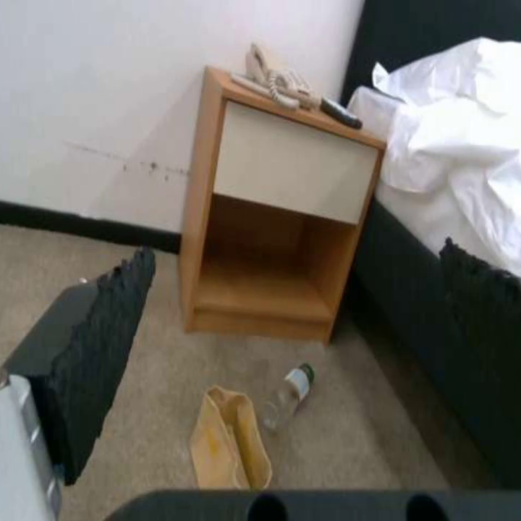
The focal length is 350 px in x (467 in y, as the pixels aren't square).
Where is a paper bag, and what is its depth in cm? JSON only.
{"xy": [228, 453], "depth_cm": 59.3}
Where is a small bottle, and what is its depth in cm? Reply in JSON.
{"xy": [284, 400], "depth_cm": 78.6}
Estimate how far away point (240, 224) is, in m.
1.125
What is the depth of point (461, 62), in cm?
83.5
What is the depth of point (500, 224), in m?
0.512
